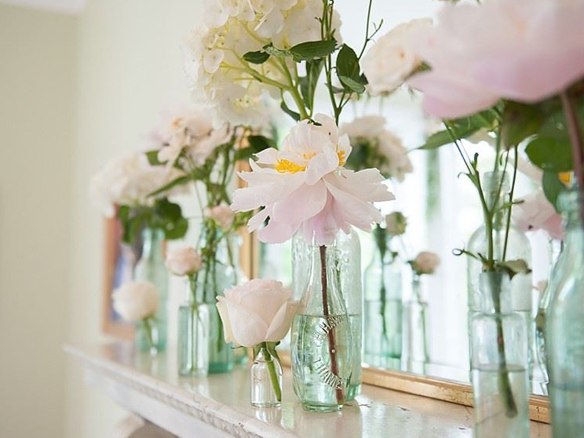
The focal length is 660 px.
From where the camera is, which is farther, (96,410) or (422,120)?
(96,410)

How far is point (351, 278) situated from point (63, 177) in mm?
2828

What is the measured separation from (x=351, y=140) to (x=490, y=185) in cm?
33

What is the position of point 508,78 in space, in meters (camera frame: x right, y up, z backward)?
(0.16, 0.10, -0.49)

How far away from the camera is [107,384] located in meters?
1.66

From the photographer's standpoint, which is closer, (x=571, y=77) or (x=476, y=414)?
(x=571, y=77)

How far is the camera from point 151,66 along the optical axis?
2.42 m

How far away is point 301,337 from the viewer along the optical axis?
89cm

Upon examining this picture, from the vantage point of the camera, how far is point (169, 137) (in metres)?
1.32

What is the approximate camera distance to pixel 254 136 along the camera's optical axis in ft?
4.16

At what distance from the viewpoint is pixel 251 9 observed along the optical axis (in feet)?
3.03

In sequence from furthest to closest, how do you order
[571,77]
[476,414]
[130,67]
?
[130,67]
[476,414]
[571,77]

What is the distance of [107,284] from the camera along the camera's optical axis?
2.73 meters

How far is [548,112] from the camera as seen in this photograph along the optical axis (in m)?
0.59

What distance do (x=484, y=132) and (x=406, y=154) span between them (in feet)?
0.97

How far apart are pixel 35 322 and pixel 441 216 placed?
104 inches

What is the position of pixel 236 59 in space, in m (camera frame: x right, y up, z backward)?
(-0.08, 0.24, -0.98)

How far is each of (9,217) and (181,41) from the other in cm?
272

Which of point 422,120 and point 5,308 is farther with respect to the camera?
point 5,308

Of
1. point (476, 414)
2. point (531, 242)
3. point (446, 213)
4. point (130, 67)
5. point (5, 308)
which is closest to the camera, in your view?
point (476, 414)

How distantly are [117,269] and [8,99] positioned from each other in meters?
1.36

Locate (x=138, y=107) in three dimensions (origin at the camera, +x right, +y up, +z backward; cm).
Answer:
(-59, 43, -254)

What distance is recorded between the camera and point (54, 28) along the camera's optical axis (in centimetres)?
357
